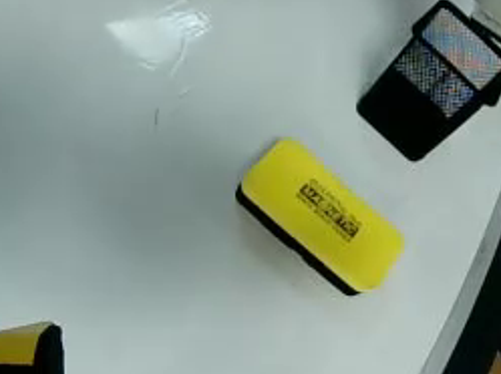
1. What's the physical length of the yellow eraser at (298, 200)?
About 10.9 centimetres
